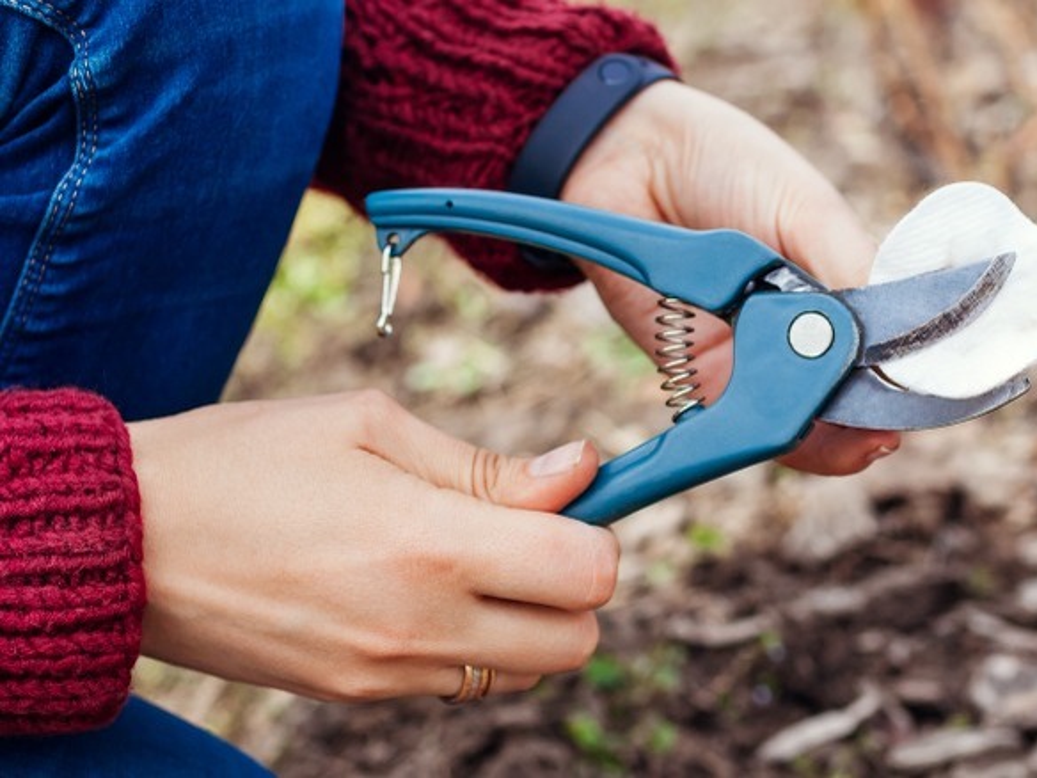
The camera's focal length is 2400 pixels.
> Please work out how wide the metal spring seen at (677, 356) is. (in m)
Approx. 0.010 metres.
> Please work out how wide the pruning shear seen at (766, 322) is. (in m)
Approx. 0.070 metres.
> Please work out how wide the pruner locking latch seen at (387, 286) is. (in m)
Approx. 0.005 metres.
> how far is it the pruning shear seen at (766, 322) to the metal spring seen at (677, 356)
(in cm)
Approx. 3.6 centimetres.
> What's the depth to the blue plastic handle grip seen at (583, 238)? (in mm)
Approx. 665 millimetres.
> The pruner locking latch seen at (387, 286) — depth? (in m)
Approx. 0.686 metres.
